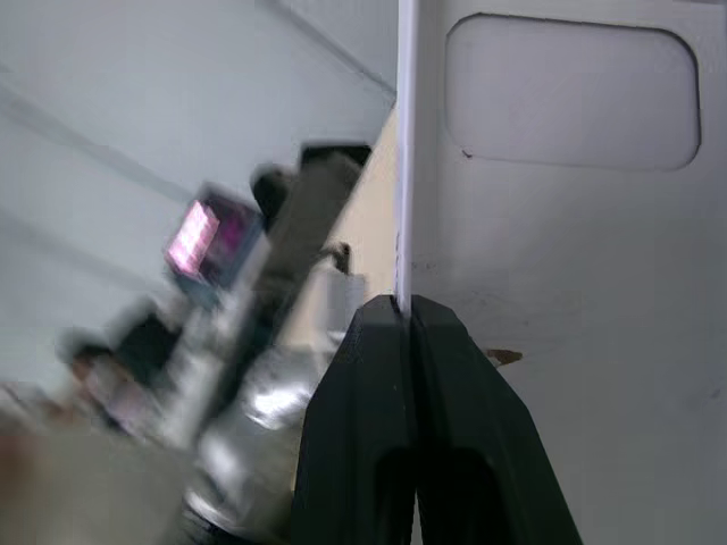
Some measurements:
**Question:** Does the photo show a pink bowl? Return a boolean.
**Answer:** false

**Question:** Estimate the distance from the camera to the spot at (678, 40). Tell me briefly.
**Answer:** 4.9in or so.

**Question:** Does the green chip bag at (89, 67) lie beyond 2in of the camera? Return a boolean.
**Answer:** I can't answer that: there isn't a green chip bag in the photo.

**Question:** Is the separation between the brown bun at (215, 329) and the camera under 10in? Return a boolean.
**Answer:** No brown bun in view, so I can't say.

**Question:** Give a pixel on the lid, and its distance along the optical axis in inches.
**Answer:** (568, 227), 4.4in

